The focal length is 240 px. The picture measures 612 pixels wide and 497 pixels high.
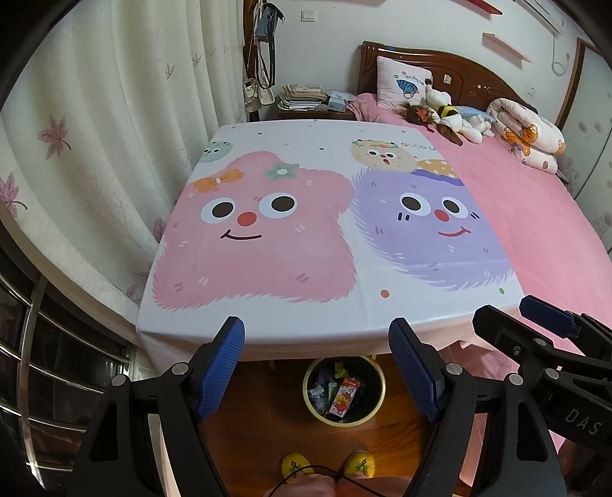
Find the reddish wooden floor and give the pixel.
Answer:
[260,405]

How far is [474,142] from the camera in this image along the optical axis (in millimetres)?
1087

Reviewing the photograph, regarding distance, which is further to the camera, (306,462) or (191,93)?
(306,462)

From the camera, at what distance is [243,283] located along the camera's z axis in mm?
352

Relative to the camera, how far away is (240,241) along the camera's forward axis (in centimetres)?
39.9

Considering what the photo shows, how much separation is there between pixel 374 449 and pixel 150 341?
87.9cm

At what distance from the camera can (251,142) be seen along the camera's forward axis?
2.010 feet

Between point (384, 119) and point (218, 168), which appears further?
point (384, 119)

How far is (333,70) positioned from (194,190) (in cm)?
149.7

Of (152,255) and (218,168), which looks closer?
(152,255)

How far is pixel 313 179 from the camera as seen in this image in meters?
0.501

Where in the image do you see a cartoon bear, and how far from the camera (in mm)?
(343,396), 723 mm

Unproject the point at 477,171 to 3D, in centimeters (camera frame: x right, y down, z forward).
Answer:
(75.7, -41.6, 86.6)

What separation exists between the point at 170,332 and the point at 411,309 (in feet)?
1.207

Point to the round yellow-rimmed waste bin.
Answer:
[312, 398]

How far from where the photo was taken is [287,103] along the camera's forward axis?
4.035 ft

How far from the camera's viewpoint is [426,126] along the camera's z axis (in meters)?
1.096

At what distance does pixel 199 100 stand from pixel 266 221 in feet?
1.761

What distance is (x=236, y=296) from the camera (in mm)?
339

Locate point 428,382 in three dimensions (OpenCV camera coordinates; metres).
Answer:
(0.044, 0.048, 0.076)
